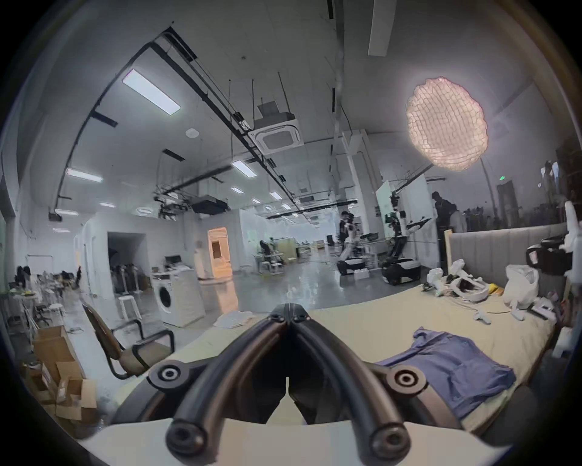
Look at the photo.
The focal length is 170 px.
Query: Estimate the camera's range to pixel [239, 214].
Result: 720 centimeters
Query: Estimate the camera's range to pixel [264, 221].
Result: 810 centimeters
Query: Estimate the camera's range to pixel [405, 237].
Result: 256 centimeters
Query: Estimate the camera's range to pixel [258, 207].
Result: 831 centimeters
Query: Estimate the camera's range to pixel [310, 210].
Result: 805 centimeters
